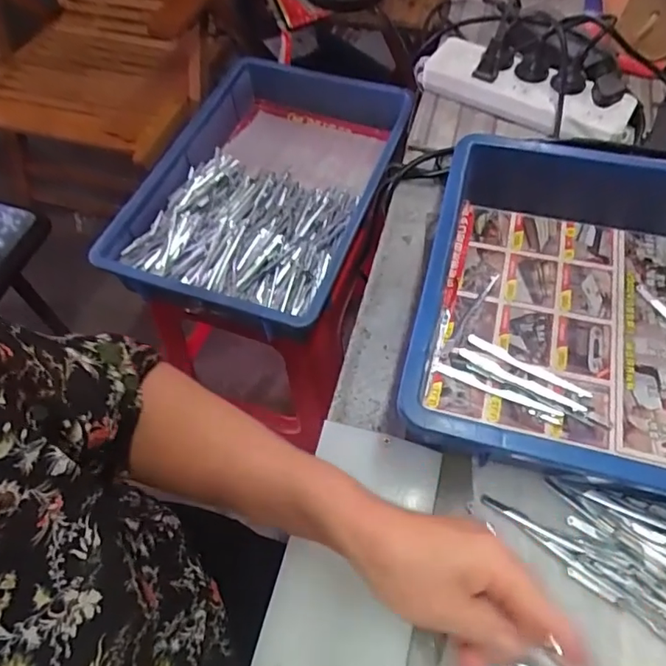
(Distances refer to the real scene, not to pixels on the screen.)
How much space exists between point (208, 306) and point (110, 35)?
1113 millimetres

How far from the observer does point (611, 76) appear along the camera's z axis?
1.974 feet

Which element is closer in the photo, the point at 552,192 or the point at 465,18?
the point at 552,192

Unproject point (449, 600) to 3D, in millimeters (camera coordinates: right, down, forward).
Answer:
(57, 131, 259)

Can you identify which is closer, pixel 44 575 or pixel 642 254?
pixel 44 575

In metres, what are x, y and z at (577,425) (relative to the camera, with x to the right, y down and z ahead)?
(0.193, 0.073, 0.416)

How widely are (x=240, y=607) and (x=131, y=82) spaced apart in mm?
1207

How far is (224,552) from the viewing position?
0.475m

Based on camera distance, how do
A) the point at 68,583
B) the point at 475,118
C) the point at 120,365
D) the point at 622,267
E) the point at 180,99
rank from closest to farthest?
1. the point at 68,583
2. the point at 120,365
3. the point at 622,267
4. the point at 475,118
5. the point at 180,99

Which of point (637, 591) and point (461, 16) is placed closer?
point (637, 591)

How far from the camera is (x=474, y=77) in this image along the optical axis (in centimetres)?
61.6

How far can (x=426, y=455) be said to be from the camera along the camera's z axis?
414mm

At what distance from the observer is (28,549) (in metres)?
0.237

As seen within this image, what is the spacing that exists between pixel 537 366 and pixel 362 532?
0.802 feet

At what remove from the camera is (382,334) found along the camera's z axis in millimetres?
476

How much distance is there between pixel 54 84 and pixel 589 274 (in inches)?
46.97

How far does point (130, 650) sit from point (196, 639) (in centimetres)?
9.3

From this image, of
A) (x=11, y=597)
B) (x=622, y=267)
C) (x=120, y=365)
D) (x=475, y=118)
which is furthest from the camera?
(x=475, y=118)

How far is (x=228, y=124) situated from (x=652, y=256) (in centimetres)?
67.2

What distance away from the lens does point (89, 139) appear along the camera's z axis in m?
1.123

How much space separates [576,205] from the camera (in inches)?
20.30

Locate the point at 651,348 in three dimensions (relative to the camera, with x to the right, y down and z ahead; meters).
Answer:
(0.272, 0.014, 0.451)

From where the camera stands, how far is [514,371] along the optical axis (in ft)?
1.453
